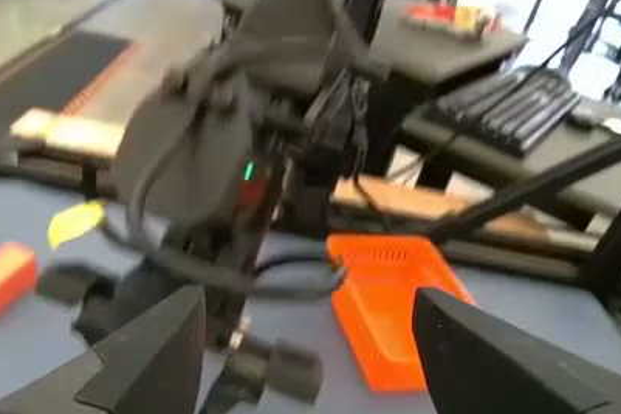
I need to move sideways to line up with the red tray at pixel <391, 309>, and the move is 11.7 cm right.
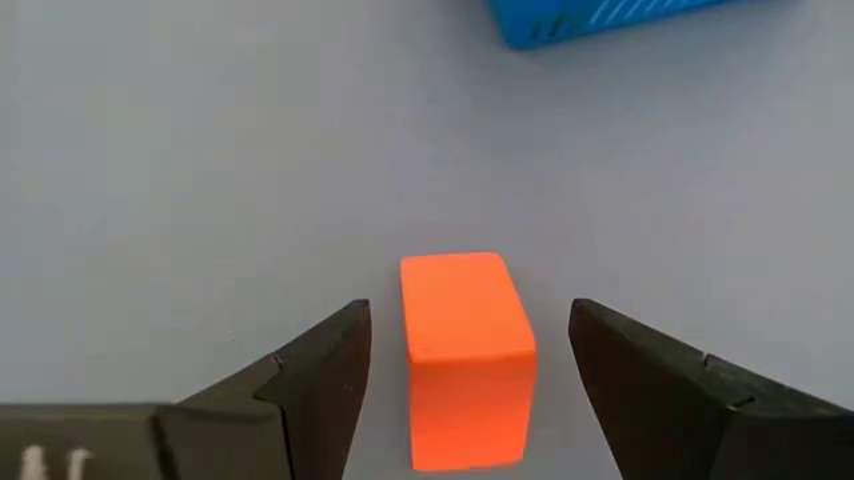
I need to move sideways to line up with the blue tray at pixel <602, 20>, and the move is 4.3 cm right.
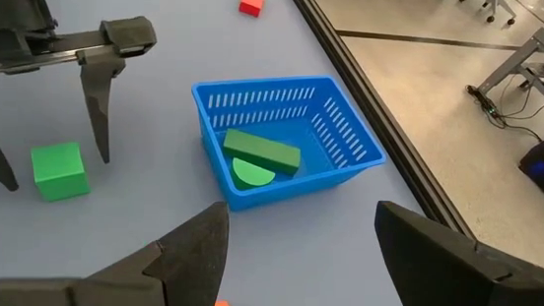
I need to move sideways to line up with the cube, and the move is 15.8 cm left.
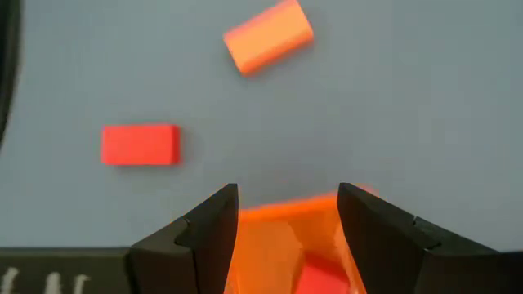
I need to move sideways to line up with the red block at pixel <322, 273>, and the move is 2.6 cm right.
